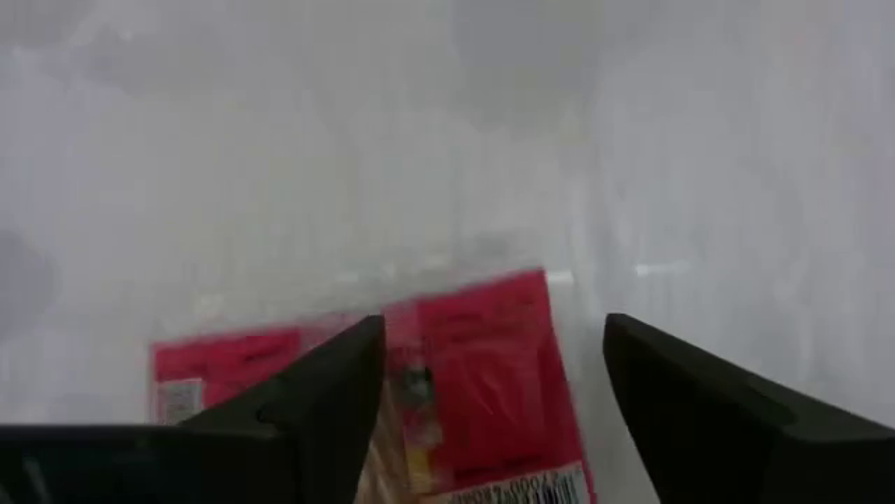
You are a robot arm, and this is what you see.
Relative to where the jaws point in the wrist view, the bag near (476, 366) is 10 millimeters down.
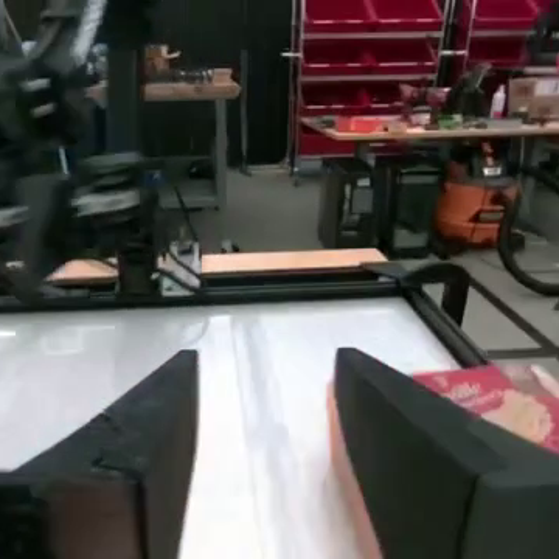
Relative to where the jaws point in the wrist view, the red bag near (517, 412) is 159 millimeters down.
